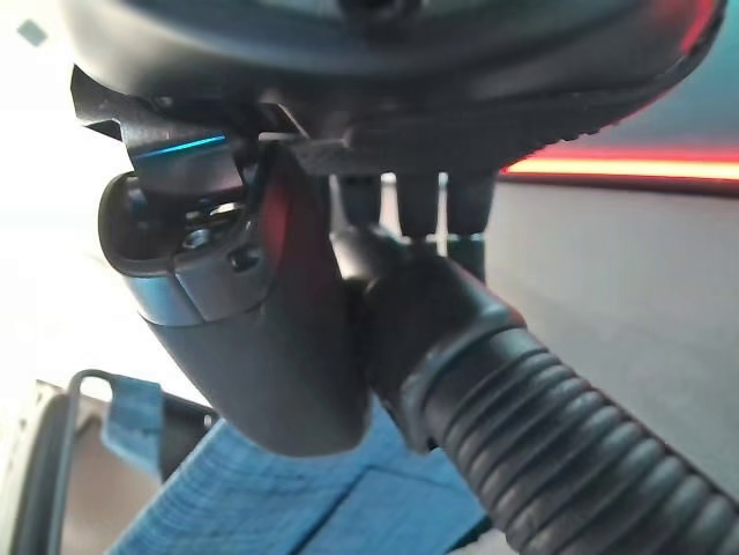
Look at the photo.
Estimate the true distance between pixel x=322, y=249 and pixel x=343, y=137. Give it in centimetres.
3cm

From where this photo was taken, how far away is pixel x=322, y=249 in centimetres?
9cm

How far off is pixel x=424, y=211 from whoever took this picture in centimetres?
13cm

closer to camera: pixel x=601, y=444 or pixel x=297, y=364?
pixel x=601, y=444

Out of pixel x=265, y=402 and pixel x=371, y=115, which is closer in?
pixel x=371, y=115

Where along the depth axis is pixel x=343, y=137, counting from the camera in centimetres?
7cm

